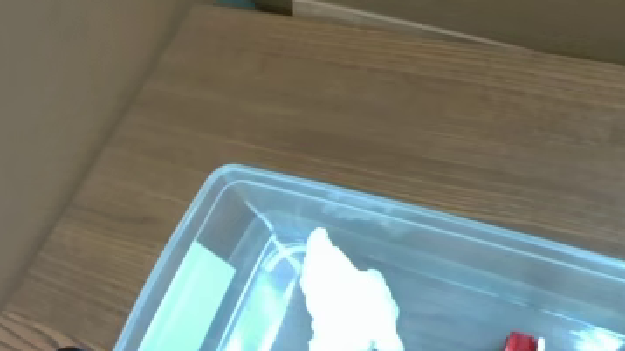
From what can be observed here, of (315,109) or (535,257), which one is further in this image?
(315,109)

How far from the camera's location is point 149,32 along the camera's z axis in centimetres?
65.1

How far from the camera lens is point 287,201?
1.379 feet

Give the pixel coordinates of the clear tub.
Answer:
[603, 299]

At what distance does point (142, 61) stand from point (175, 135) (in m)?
0.111

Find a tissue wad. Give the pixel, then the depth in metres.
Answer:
(344, 322), 0.387 metres

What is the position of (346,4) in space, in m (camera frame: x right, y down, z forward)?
(0.039, -0.190, 0.630)

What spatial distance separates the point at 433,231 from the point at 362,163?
15.8 cm

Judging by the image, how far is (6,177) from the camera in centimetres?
54.3

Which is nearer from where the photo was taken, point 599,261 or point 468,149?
point 599,261

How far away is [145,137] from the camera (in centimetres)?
61.2

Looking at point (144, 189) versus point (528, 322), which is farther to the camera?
point (144, 189)

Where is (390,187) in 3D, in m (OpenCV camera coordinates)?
(0.068, 0.011, 0.488)

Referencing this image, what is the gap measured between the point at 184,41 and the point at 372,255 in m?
0.365

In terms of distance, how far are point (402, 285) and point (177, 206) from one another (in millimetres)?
236

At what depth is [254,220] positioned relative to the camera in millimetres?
457

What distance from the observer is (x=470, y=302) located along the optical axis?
41.2 centimetres

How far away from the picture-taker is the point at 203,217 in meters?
0.413

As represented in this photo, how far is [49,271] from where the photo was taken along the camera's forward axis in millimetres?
562
